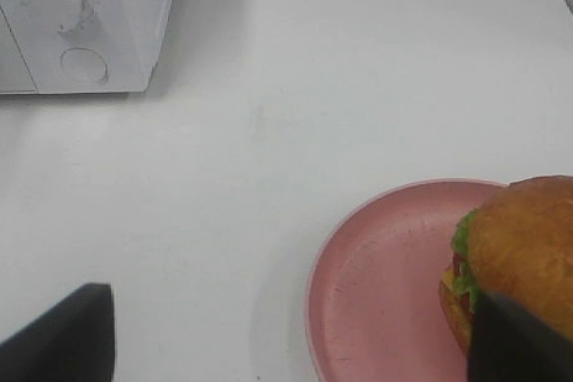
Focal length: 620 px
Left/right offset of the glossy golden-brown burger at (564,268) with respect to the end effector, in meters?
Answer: Approximately 0.131 meters to the right.
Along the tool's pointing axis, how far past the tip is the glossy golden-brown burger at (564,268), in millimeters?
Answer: 158 millimeters ahead.
